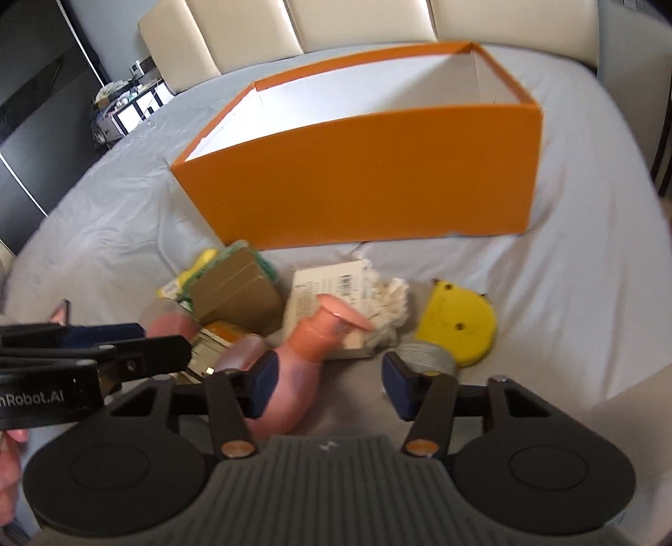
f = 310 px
Q1. Tell me which of the point at (430, 326) and the point at (463, 99) sits nearer to the lens. Reply in plain English.
A1. The point at (430, 326) is the nearer one.

Q2. Can you tell if the point at (186, 329) is more than 120 mm away from the camera? Reply YES or NO.
A2. YES

Q3. Determine whether the point at (479, 343) or the point at (404, 324) is closer to the camera. Reply in plain English.
A3. Looks like the point at (479, 343).

Q4. Which is further off, the point at (198, 350) or the point at (449, 57)? Reply in plain English.
A4. The point at (449, 57) sits farther back.

